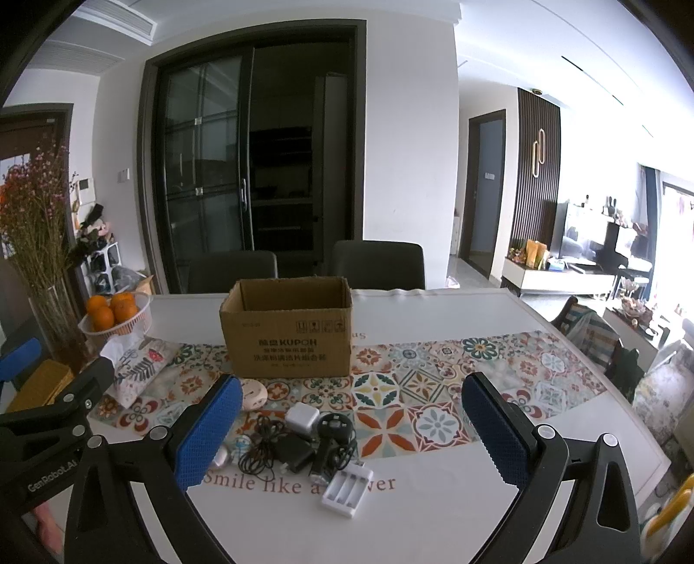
closest to cam between the white plug cube located at (x=301, y=418) and the open brown cardboard box located at (x=289, y=330)?
the white plug cube
Of the round pink gadget located at (x=254, y=392) and the black adapter located at (x=295, y=453), is the latter farther from the camera?
no
What's the z-distance of the tissue pouch located at (x=138, y=365) from the camera, in meters?
0.403 meters
Could you estimate how far the white battery holder located at (x=347, y=487) is from the camera, in meters?
0.290 meters
Please identify which of the surface at (x=535, y=306) and the black round gadget located at (x=334, y=427) is nearest the camera.
the black round gadget located at (x=334, y=427)
What depth does the camera see the surface at (x=551, y=236) at, in meters?
2.432 meters
